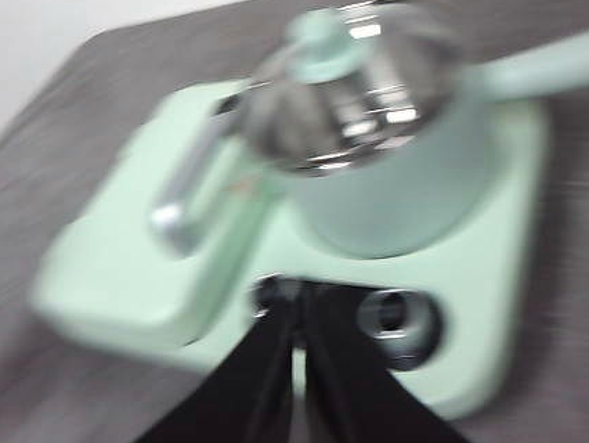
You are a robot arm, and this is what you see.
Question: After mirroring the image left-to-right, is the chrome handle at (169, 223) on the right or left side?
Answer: Right.

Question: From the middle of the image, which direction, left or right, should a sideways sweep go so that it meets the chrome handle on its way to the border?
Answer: Left.

